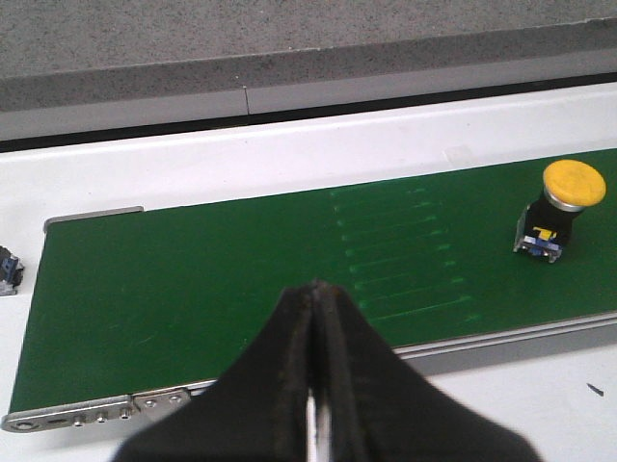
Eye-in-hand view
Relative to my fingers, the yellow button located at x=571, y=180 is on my right.
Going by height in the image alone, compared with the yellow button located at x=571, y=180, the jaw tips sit lower.
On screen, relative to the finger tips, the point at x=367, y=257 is higher.
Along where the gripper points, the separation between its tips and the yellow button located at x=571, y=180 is 22 cm.
